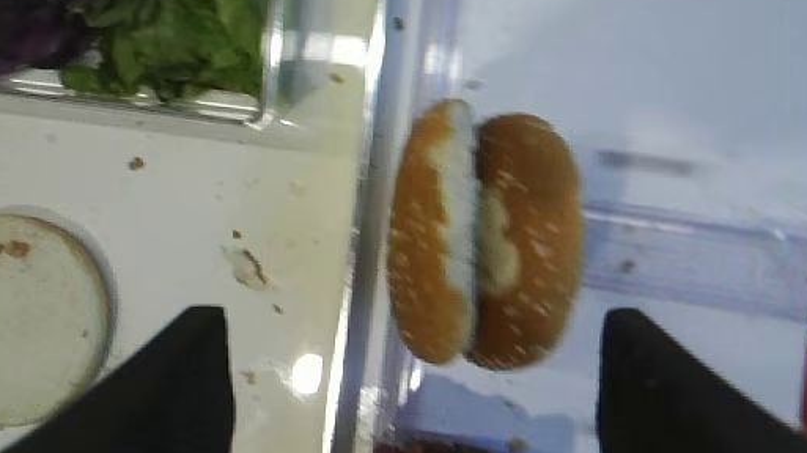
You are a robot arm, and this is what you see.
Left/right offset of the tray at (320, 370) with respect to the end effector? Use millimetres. 41 mm left
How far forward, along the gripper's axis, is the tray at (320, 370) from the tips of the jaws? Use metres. 0.180 m
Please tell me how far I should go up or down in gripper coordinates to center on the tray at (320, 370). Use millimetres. 138 mm down
